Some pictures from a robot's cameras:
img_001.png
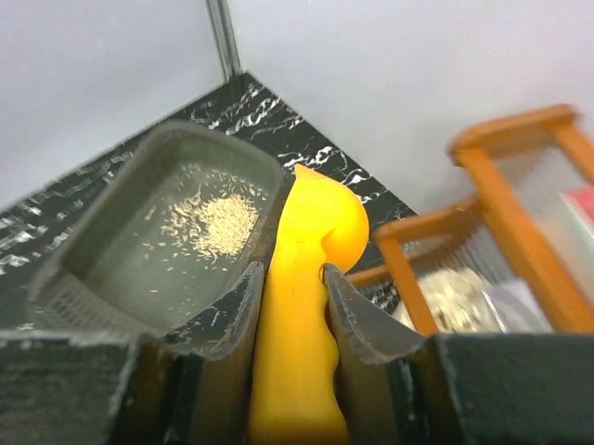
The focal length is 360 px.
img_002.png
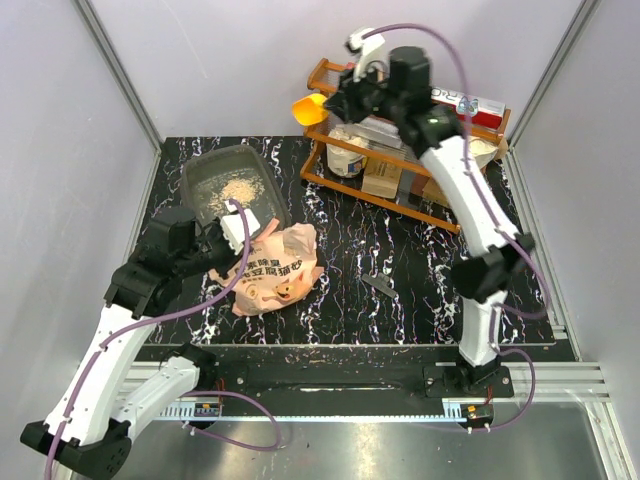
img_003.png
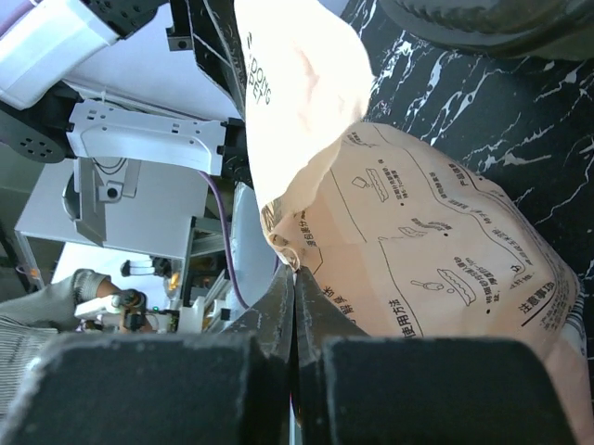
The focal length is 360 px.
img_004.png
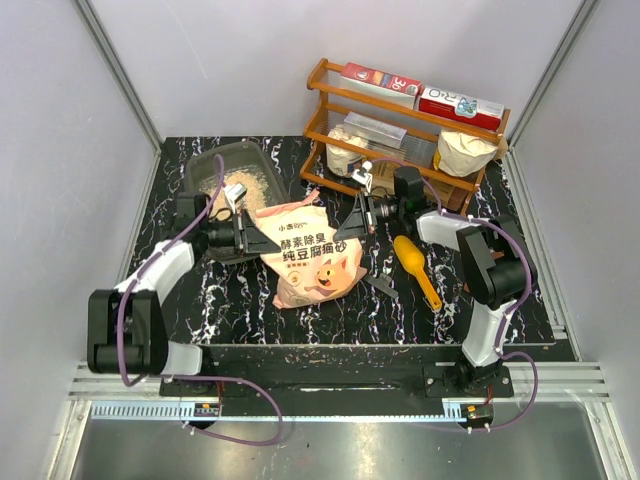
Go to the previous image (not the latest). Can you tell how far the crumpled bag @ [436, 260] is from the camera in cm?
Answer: 16.1 centimeters
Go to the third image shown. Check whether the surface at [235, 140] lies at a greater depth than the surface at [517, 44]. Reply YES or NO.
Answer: YES
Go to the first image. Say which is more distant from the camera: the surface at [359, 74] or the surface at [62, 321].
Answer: the surface at [359, 74]
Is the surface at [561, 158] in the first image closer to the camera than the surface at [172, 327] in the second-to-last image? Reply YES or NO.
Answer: YES
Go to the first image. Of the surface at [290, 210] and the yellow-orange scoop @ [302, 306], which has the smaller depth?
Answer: the yellow-orange scoop @ [302, 306]
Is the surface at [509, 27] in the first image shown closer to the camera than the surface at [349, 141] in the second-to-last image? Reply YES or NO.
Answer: NO
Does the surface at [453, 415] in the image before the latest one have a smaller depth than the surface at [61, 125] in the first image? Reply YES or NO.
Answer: YES
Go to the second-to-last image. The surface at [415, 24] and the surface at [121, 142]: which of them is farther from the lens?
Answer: the surface at [121, 142]
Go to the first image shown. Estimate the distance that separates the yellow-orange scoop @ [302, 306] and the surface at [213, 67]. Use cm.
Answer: 75.1 centimeters
